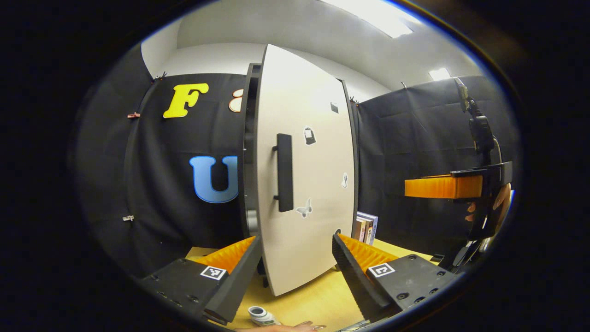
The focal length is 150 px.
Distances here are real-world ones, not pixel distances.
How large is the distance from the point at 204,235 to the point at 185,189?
1.108 ft

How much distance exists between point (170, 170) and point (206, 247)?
57.0 cm

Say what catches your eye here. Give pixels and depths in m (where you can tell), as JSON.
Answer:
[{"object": "small white roll", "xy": [262, 316]}, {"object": "cabinet door", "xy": [306, 175], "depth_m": 0.320}]

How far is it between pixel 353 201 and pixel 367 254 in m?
0.398

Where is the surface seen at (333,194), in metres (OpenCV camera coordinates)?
(0.107, 0.080, 0.384)

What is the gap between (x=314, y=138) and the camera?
342 millimetres

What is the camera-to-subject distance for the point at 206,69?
73.7 cm

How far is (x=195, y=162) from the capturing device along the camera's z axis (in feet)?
2.293

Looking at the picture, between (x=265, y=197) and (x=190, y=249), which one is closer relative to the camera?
(x=265, y=197)

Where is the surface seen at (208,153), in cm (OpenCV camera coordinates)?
(-49.0, -9.7, 73.6)

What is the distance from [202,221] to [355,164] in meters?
0.861

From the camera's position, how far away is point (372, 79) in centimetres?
152.7

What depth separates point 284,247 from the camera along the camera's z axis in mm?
268

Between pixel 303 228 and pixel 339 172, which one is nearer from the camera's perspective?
pixel 303 228

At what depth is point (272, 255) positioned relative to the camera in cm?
24.7

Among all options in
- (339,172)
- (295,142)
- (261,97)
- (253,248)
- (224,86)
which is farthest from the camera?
(224,86)

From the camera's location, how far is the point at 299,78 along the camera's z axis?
322 millimetres

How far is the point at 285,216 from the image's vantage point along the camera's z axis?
275 mm
